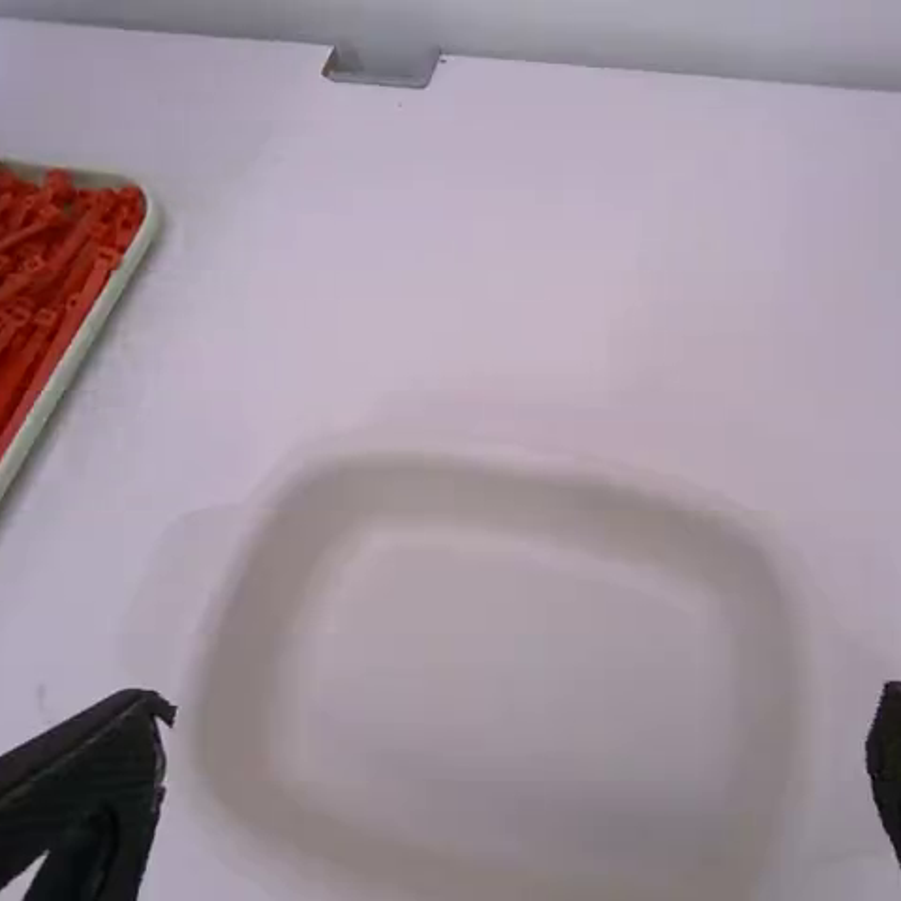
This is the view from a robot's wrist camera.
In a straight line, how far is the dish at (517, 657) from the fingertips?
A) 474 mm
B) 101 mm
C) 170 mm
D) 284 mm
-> C
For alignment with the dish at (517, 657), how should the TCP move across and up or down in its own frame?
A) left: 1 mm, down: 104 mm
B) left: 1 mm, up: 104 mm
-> A
